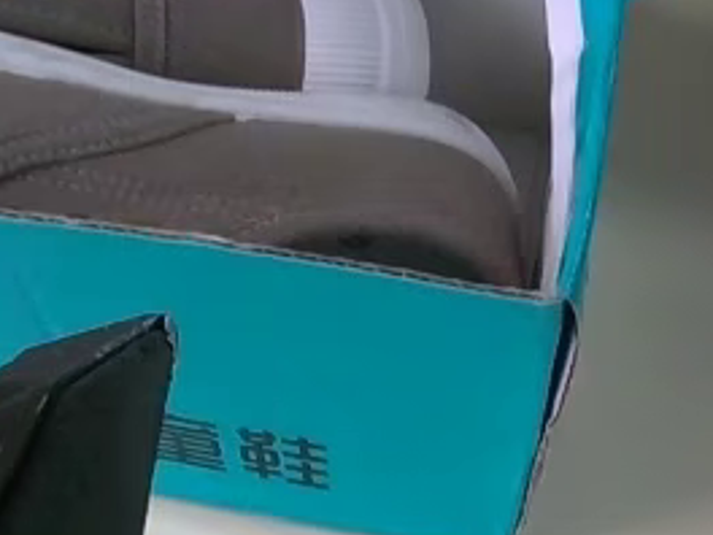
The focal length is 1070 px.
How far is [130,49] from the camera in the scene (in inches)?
8.25

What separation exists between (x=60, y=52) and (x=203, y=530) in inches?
3.74

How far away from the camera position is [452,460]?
18.0 centimetres

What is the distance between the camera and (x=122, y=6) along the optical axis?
207 millimetres

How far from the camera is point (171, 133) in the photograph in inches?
7.54

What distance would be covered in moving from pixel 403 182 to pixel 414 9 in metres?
0.052

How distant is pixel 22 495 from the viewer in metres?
0.070

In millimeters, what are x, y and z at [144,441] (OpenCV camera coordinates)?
(-19, 15, 96)

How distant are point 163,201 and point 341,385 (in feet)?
0.149

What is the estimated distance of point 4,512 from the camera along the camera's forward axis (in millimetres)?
68

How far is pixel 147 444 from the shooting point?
97 mm

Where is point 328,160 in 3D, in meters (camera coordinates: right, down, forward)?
(-0.005, -0.019, 0.191)

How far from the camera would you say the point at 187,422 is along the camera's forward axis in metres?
0.191

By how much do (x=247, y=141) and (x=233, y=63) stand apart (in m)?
0.024

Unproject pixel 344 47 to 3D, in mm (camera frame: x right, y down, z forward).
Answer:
(-2, -44, 215)

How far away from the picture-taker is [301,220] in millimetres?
181
